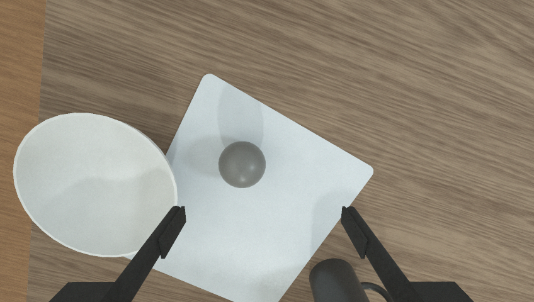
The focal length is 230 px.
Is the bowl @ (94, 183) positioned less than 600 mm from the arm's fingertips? Yes.
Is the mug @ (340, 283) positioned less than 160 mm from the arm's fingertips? No.
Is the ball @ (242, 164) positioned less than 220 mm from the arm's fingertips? Yes.
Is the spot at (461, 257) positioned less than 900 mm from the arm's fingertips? Yes.
